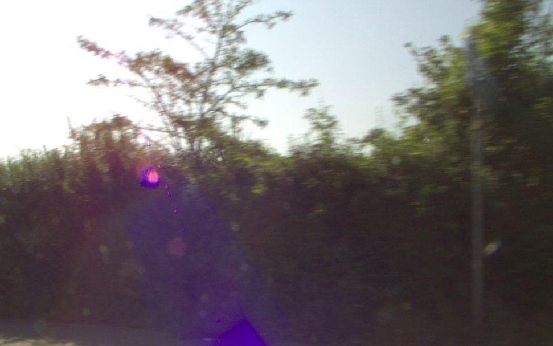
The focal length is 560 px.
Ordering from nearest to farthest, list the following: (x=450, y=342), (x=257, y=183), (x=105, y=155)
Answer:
1. (x=450, y=342)
2. (x=257, y=183)
3. (x=105, y=155)

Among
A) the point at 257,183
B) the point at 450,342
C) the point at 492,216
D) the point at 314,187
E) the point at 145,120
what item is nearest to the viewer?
the point at 450,342

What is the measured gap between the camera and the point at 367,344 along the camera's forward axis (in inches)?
289

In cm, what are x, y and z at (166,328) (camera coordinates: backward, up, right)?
(-848, -234, -172)

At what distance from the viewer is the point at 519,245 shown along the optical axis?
7.42 meters

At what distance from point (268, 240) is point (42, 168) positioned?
4890mm

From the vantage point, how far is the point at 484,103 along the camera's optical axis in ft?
23.7

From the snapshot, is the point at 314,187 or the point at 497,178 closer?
the point at 497,178

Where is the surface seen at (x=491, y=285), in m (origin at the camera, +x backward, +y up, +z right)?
(-7.89, -1.47, 2.83)

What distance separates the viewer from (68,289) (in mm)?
9897

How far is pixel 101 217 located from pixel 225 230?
2.50 m

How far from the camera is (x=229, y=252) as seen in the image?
8.54 m

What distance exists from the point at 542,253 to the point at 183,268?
200 inches

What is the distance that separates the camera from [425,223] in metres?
7.86

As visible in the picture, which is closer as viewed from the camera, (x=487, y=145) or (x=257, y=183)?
(x=487, y=145)

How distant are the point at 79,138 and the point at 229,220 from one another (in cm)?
337

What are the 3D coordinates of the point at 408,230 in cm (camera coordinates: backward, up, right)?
(-789, -75, 175)

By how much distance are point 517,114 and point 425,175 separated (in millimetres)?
1640

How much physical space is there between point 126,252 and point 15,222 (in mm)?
2797

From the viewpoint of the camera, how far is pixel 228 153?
926cm

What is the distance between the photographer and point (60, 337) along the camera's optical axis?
26.3 ft

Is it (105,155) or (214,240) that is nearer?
(214,240)

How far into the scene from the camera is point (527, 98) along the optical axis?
27.7 ft
